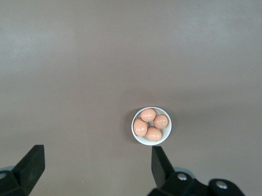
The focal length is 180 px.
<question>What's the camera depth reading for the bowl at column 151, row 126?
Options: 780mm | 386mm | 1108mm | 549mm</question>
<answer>549mm</answer>
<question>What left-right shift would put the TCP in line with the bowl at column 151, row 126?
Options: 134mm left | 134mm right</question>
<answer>134mm right</answer>
